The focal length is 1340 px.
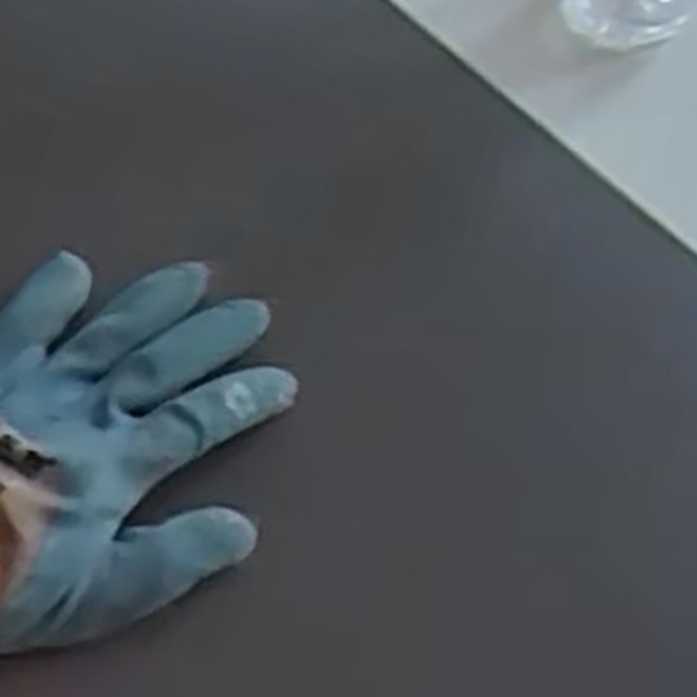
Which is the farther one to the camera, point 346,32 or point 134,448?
point 346,32

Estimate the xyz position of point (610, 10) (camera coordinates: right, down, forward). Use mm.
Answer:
(131, -169, 657)

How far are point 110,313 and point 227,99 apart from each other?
293 mm

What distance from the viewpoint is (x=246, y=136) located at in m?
0.80

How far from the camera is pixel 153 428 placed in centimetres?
51.3

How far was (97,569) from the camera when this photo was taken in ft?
1.64

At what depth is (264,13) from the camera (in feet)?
2.46

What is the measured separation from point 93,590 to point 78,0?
54.3 cm

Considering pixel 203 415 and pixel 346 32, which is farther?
pixel 346 32

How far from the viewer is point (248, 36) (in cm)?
77.0

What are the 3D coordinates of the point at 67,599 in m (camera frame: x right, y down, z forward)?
(-0.100, 0.089, 0.493)

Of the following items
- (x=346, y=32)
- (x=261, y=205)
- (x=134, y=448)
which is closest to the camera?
(x=134, y=448)

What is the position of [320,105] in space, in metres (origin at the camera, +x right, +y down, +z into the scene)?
(-0.016, -0.139, 0.762)

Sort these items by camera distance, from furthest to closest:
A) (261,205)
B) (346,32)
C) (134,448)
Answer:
(261,205) > (346,32) > (134,448)

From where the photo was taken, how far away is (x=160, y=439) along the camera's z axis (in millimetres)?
513

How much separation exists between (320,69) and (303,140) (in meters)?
0.05

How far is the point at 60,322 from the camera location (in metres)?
0.56

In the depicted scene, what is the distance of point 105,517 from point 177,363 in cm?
6.8

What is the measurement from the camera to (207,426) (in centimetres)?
52.5

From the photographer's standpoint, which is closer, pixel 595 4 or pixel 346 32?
pixel 595 4

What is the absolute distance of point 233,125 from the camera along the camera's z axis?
807 millimetres

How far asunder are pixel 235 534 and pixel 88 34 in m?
0.53

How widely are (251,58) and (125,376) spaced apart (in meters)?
0.31
